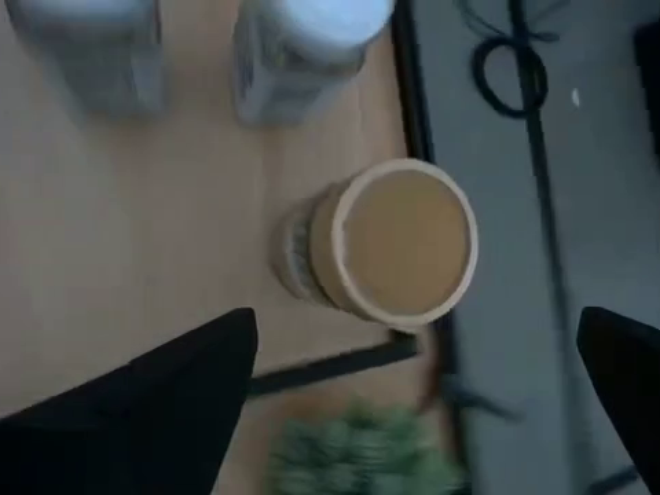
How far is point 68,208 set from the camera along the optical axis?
8.60 inches

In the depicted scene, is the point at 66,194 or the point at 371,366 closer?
the point at 66,194

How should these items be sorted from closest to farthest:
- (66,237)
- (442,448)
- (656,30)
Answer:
(66,237) < (442,448) < (656,30)

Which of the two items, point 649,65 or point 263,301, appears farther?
point 649,65

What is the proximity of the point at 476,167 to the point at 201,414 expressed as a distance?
4.825 feet

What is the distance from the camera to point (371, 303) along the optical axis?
0.147 metres

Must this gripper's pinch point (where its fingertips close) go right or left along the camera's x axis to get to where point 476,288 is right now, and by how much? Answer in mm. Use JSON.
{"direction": "right", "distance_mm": 456}

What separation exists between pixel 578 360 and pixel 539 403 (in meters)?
0.236

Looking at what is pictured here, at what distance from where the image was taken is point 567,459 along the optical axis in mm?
1514

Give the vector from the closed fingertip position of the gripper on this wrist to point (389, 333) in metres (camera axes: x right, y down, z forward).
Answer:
(0.015, 0.033, 0.162)

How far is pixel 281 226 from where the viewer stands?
0.243 metres

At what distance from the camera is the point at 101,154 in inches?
8.80

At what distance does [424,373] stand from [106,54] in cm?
37.8

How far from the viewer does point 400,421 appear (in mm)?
315

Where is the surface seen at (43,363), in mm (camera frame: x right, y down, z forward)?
(-128, 52, 213)

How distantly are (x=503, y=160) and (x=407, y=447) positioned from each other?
135.4 cm

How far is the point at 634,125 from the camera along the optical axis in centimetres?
170.7

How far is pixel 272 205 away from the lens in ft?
0.817

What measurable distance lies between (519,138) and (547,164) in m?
0.158

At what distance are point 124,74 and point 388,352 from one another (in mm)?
191

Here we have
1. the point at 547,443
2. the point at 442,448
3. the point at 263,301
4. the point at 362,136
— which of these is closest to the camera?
the point at 263,301

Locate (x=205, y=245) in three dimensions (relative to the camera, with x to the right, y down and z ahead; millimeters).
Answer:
(-63, -1, 237)

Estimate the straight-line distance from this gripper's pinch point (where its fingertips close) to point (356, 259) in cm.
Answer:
4.4

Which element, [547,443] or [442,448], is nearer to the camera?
[442,448]

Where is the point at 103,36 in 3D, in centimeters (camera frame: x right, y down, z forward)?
(-6.9, -6.5, 14.5)

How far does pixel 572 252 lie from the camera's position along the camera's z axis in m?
1.566

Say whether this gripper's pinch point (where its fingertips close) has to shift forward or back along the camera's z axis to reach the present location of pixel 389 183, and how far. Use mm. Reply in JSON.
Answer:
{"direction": "forward", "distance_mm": 44}
